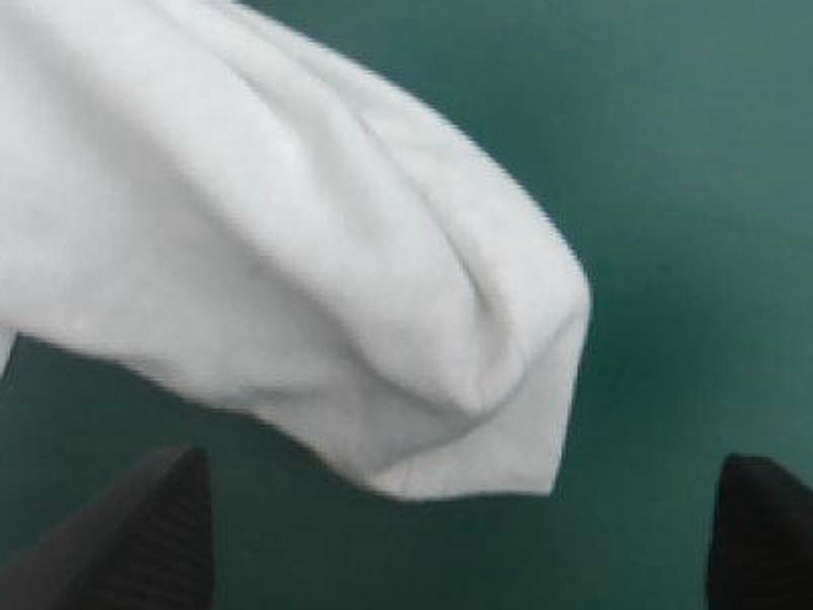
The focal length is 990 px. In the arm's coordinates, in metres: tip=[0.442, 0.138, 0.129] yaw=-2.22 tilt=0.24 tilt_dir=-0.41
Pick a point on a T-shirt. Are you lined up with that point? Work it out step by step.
T-shirt: pixel (415, 331)
Spot straight below the gripper: (470, 437)
Error right in the picture ~ -0.007 m
Error up in the picture ~ 0.020 m
Picture right, in the arm's axes = (cos(yaw), sin(yaw)) = (cos(-2.22), sin(-2.22)) = (-0.605, -0.797)
Picture up, in the arm's axes = (-sin(yaw), cos(yaw)) = (0.797, -0.605)
Move = error right * picture right + error up * picture up = -0.007 * (-0.605, -0.797) + 0.020 * (0.797, -0.605) = (0.020, -0.007) m
Target = tip + move = (0.442, 0.138) + (0.020, -0.007) = (0.462, 0.131) m
Distance to move = sqrt(0.020**2 + (-0.007)**2) = 0.021 m
Lined up (within 0.02 m)? 0.021 >= 0.02, so no
